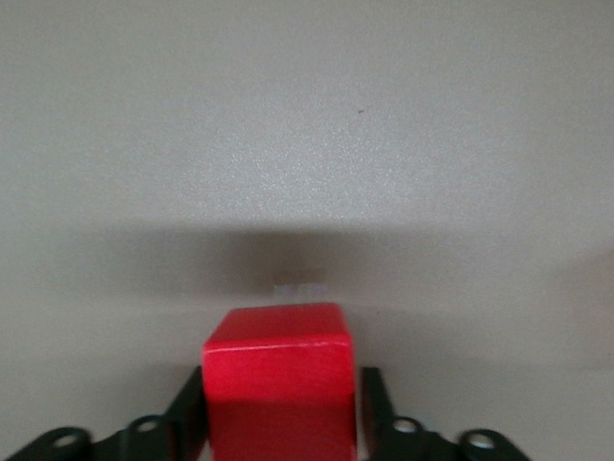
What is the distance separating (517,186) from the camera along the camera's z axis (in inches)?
7.09

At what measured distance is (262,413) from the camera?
0.13 meters

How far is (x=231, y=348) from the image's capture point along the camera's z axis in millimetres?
132

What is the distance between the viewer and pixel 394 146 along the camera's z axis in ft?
0.58

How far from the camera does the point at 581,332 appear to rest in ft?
0.60

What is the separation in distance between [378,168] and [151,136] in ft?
0.32

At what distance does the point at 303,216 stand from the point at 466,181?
0.07 m

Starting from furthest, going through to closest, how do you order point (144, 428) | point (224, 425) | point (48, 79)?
point (48, 79), point (224, 425), point (144, 428)

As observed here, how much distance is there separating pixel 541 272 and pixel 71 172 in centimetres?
21.2

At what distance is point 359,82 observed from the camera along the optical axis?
0.578ft

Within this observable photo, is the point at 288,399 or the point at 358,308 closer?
the point at 288,399

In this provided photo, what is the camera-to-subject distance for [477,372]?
184 mm

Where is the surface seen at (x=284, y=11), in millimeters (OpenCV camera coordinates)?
(-10, -93, 174)

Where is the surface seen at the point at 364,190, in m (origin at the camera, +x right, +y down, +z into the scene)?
(0.025, -0.017, 0.178)

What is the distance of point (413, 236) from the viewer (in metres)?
0.18

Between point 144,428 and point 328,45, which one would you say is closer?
point 144,428

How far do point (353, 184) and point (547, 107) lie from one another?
0.09 metres

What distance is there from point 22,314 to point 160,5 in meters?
0.14

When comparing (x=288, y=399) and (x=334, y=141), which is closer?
(x=288, y=399)

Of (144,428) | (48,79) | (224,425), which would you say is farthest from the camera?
(48,79)

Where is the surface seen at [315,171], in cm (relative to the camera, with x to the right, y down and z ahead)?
(0.4, -2.6, 17.8)

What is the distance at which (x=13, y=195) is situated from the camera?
0.573ft

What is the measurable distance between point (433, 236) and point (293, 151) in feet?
0.24
